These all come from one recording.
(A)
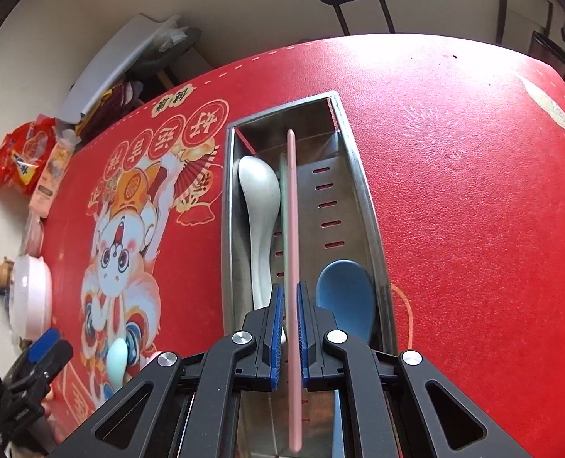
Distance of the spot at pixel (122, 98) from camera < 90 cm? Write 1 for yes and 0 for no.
1

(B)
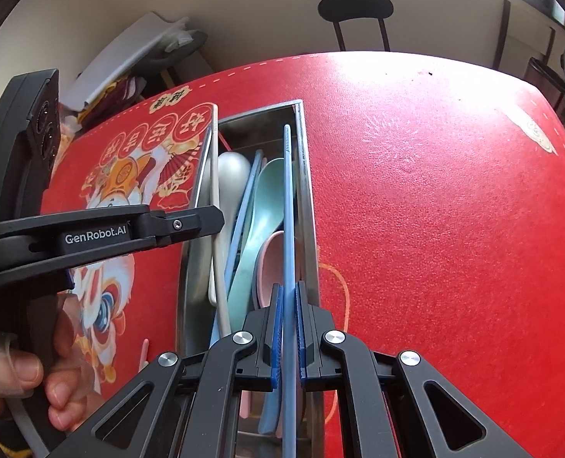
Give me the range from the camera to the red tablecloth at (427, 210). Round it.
17 cm

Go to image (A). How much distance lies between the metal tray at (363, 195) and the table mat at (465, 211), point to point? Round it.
9 cm

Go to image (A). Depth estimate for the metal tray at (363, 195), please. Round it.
13 cm

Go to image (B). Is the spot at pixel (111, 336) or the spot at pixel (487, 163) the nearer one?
the spot at pixel (487, 163)

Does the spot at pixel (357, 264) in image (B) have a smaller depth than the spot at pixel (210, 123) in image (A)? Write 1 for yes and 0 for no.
1

